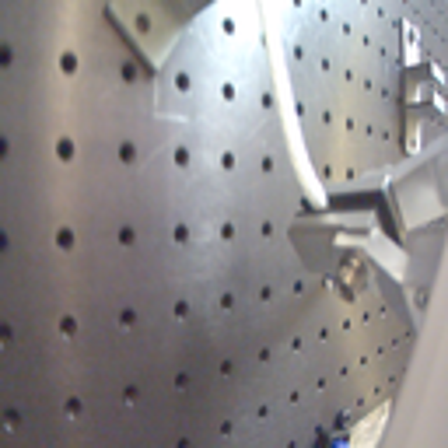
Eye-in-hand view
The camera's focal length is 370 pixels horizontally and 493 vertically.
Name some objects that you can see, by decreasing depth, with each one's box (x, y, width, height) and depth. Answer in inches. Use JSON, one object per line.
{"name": "metal bracket", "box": [402, 18, 46, 136], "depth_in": 10.4}
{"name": "metal bracket", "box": [105, 0, 105, 74], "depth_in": 5.4}

